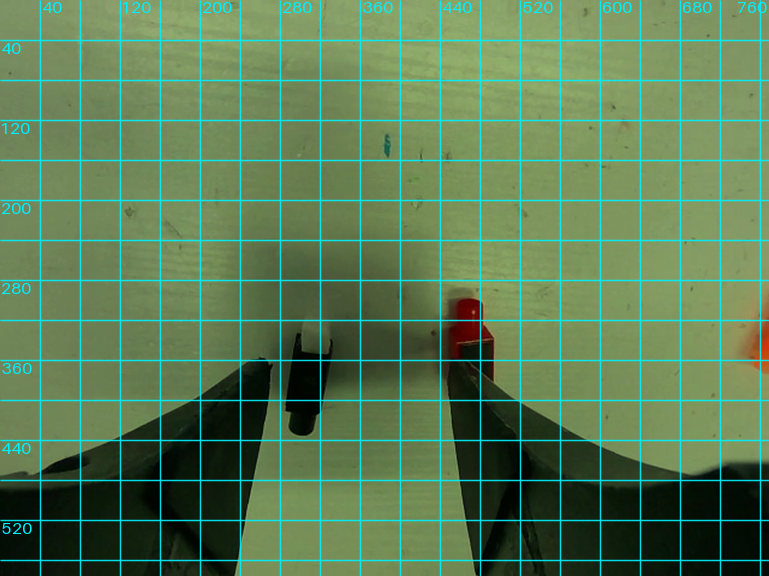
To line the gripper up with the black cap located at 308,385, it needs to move 1.9 centimeters left.
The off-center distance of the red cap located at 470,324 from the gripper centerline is 3.4 centimeters right.
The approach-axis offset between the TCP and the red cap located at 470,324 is 1.5 centimeters.
